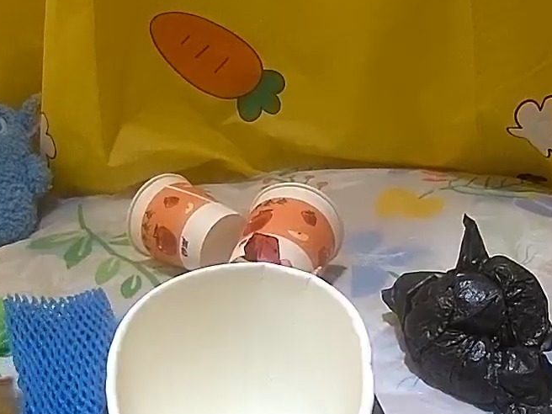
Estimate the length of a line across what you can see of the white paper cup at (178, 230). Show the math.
Actual size ≈ 6.2 cm
Edge pixels: (164, 262), (199, 189)
Size in the image = √((199 - 164)² + (262 - 189)²) = 81 px
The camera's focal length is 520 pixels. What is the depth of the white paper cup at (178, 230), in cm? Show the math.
Distance from the camera = focal length × actual size / size in the image = 520 × 6.2 / 81 = 39.8 cm
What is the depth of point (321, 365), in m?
0.127
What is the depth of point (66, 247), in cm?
47.3
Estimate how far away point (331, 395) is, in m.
0.125
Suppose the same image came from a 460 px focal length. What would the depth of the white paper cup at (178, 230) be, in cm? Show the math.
Distance from the camera = focal length × actual size / size in the image = 460 × 6.2 / 81 = 35.2 cm
